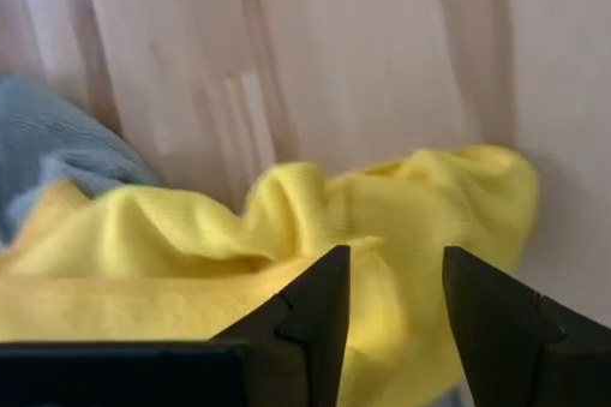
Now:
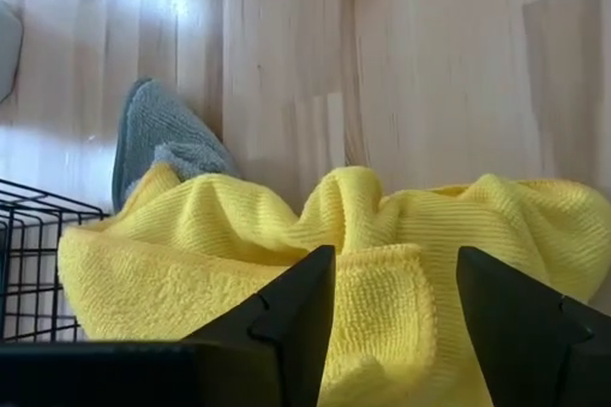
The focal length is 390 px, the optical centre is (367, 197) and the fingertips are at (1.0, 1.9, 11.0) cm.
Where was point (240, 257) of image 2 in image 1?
[187, 274]
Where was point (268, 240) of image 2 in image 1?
[216, 251]
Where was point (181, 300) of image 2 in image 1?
[129, 332]
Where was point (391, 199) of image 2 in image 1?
[336, 189]
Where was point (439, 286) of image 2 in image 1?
[399, 269]
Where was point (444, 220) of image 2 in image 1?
[393, 204]
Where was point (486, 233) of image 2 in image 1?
[434, 212]
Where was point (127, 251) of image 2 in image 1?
[47, 293]
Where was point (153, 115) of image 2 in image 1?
[26, 120]
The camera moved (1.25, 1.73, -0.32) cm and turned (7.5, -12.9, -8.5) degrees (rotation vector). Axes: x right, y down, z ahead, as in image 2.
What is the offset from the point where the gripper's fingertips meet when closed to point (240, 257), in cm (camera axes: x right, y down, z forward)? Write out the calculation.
In image 1: (187, 274)
Lens distortion: small
With the camera's turn undone = (187, 274) rotated by (-7.5, 12.9, 8.5) degrees = (269, 300)
Parallax in y = 300 − 257 = 43 px
Pixels from centre = 300 − 197 = 103 px
Depth = (focal length × move down − pixels from centre × move ahead) ÷ parallax = (390 × 1.73 − 103 × (-0.32)) ÷ 43 = (674.7 − (-32.96)) ÷ 43 = 707.66 ÷ 43 = 16.5 cm
Right of the camera = (x − centre x) × depth ÷ focal length = (240 − 367) × 16.5 ÷ 390 = -5.4 cm
Down from the camera = (y − centre y) × depth ÷ focal length = (257 − 197) × 16.5 ÷ 390 = 2.5 cm
From the fingertips = (right, down, depth) − fingertips = (-5.4, 2.5, 16.5) − (1.0, 1.9, 11.0) = (-6.4, 0.6, 5.5) cm
Between the fingers? no
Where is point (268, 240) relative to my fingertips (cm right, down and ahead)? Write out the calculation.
In image 1: (216, 251)
Lens distortion: small
With the camera's turn undone = (216, 251) rotated by (-7.5, 12.9, 8.5) degrees = (298, 283)
Parallax in y = 283 − 240 = 43 px
Pixels from centre = 283 − 197 = 86 px
Depth = (focal length × move down − pixels from centre × move ahead) ÷ parallax = (390 × 1.73 − 86 × (-0.32)) ÷ 43 = (674.7 − (-27.52)) ÷ 43 = 702.22 ÷ 43 = 16.3 cm
Right of the camera = (x − centre x) × depth ÷ focal length = (268 − 367) × 16.3 ÷ 390 = -4.1 cm
Down from the camera = (y − centre y) × depth ÷ focal length = (240 − 197) × 16.3 ÷ 390 = 1.8 cm
From the fingertips = (right, down, depth) − fingertips = (-4.1, 1.8, 16.3) − (1.0, 1.9, 11.0) = (-5.1, -0.1, 5.3) cm
Between the fingers? no
